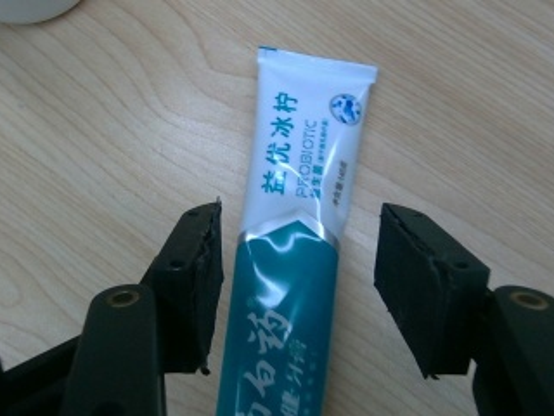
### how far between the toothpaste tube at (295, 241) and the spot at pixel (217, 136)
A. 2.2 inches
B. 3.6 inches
A

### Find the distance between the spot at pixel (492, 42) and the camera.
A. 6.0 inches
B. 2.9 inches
A

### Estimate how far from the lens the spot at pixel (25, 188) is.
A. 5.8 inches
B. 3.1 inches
A

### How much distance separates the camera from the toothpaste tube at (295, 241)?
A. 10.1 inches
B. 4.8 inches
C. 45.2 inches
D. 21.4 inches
B

